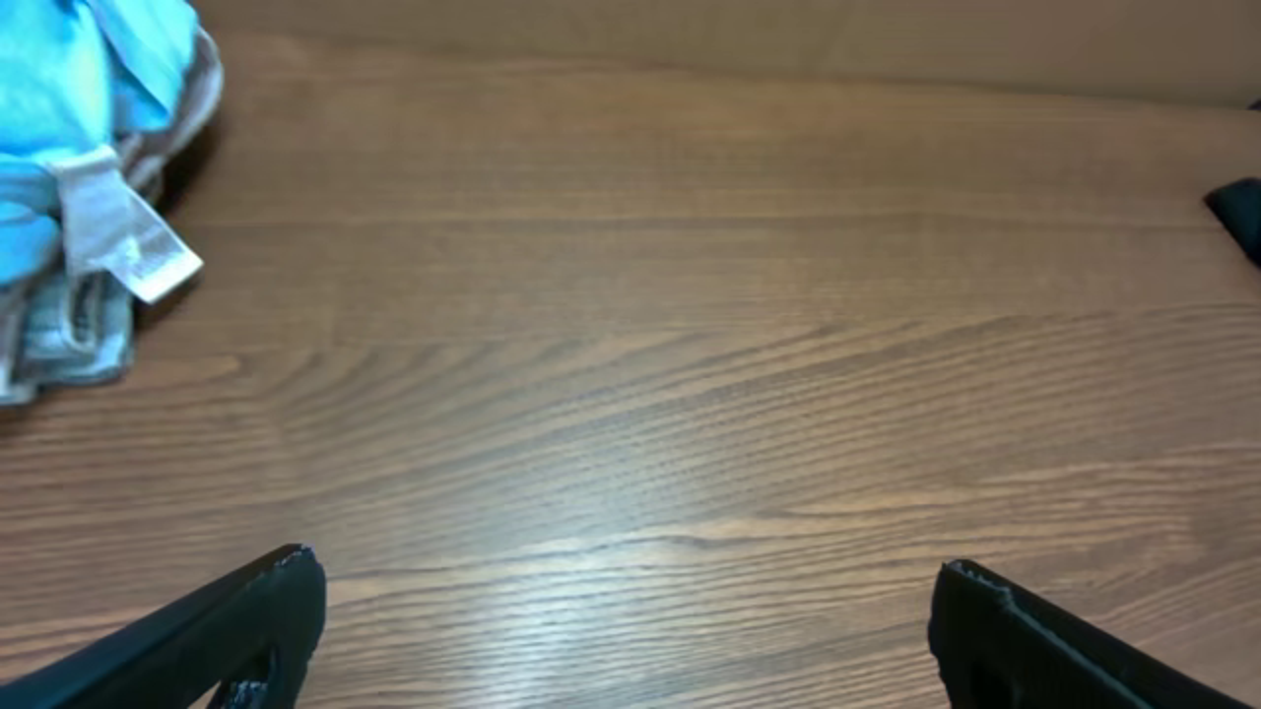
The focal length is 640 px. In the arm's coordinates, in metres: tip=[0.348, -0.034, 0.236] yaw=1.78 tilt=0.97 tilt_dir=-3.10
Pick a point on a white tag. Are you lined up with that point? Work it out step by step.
White tag: at (121, 239)
Spot straight below the gripper: (506, 663)
Offset right in the image ≈ -0.184 m
Offset up in the image ≈ 0.156 m
Image right, in the arm's axes = (cos(yaw), sin(yaw)) = (cos(1.78), sin(1.78)) = (-0.208, 0.978)
Image up, in the arm's axes = (-sin(yaw), cos(yaw)) = (-0.978, -0.208)
Move = offset right × image right + offset up × image up = -0.184 × (-0.208, 0.978) + 0.156 × (-0.978, -0.208) = (-0.114, -0.212) m
Target = tip + move = (0.348, -0.034) + (-0.114, -0.212) = (0.234, -0.246) m
Distance to move = √((-0.114)² + (-0.212)²) = 0.241 m
Lined up (within 0.02 m)? 0.241 ≥ 0.02, so no
